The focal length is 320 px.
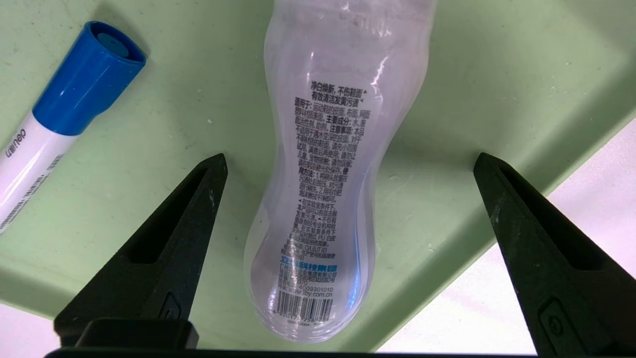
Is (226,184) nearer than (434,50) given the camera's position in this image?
No

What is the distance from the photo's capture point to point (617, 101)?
10.9 centimetres

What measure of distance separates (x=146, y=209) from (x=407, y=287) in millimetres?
123

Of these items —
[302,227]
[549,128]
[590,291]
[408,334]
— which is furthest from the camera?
[408,334]

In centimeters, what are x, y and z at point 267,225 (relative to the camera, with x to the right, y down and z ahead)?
(-1.7, 1.4, 10.4)

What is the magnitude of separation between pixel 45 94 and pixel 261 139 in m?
0.069

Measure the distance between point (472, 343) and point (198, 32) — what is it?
0.198 metres

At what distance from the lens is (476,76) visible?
0.355ft

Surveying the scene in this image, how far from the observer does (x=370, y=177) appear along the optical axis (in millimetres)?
90

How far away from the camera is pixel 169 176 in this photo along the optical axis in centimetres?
12.9

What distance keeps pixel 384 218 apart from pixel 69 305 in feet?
0.348

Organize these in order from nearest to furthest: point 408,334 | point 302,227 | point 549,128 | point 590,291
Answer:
point 590,291
point 302,227
point 549,128
point 408,334

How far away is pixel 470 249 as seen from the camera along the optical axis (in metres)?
0.138

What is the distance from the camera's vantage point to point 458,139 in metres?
0.119

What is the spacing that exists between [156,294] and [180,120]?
0.071m

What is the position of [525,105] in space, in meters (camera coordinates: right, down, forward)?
(0.072, -0.026, 0.112)

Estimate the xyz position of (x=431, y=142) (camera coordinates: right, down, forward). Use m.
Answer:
(0.041, -0.014, 0.119)

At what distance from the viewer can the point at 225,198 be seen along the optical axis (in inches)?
5.26

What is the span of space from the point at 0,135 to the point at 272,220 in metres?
0.115

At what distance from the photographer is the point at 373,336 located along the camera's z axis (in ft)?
0.549

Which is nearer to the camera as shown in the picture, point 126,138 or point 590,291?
point 590,291

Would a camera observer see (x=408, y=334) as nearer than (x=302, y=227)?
No

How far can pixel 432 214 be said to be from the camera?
0.440 feet
